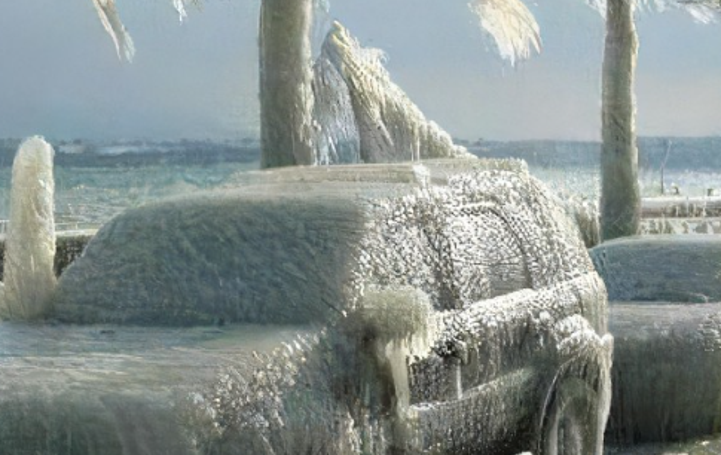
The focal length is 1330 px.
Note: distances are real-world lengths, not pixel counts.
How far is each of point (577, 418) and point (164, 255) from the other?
2.30 metres

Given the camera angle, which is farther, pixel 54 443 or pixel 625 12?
pixel 625 12

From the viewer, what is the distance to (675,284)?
30.9ft

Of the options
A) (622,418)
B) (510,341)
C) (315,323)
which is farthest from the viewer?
(622,418)

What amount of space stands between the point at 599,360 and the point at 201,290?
233cm

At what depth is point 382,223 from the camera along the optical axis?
5.32 metres

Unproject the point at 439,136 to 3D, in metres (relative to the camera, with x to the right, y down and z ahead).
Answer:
(0.79, -0.92, 13.40)

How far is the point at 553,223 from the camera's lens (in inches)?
260

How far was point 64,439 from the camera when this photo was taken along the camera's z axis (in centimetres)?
386

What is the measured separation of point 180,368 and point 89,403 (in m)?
0.40

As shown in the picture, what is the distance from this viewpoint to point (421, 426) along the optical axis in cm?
508

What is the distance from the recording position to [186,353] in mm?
4456

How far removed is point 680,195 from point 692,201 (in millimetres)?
5705

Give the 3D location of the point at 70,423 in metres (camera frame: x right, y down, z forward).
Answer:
(-0.85, 0.58, 3.88)

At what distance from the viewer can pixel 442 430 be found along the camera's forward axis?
206 inches

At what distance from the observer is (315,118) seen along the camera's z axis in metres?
12.2

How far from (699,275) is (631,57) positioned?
26.0ft

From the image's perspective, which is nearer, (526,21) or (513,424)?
(513,424)

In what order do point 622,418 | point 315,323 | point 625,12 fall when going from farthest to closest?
point 625,12
point 622,418
point 315,323

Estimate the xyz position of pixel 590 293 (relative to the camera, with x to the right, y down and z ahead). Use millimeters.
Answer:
(1144, 329, 6647)

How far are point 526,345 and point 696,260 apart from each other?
398 centimetres

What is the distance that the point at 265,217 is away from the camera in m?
5.33

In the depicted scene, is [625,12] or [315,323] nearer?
[315,323]
